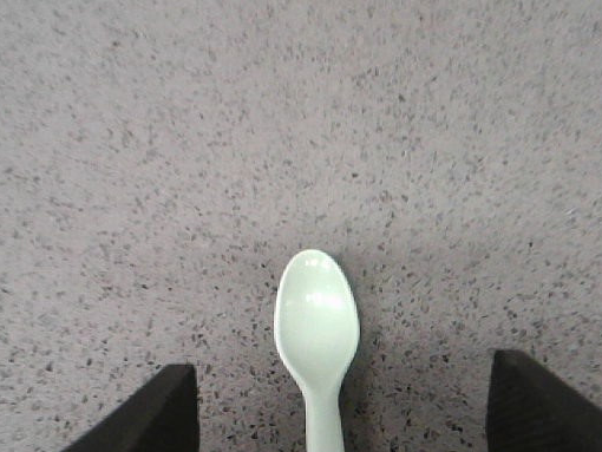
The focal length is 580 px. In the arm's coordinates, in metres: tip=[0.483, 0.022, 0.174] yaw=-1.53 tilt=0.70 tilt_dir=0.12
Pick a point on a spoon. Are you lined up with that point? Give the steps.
Spoon: at (315, 323)
Where the gripper would land if lowered vertically: (351, 417)
Gap right in the picture: about -0.015 m
Gap up in the picture: about 0.036 m
Picture right, in the arm's axes = (cos(yaw), sin(yaw)) = (cos(-1.53), sin(-1.53)) = (0.041, -0.999)
Picture up, in the arm's axes = (-sin(yaw), cos(yaw)) = (0.999, 0.041)
Move = gap right * picture right + gap up * picture up = -0.015 * (0.041, -0.999) + 0.036 * (0.999, 0.041) = (0.035, 0.016) m
New position = tip + move = (0.483, 0.022) + (0.035, 0.016) = (0.518, 0.038) m
Length of the move = sqrt(0.035^2 + 0.016^2) = 0.038 m
Lined up (within 0.02 m)? 0.038 >= 0.02, so no
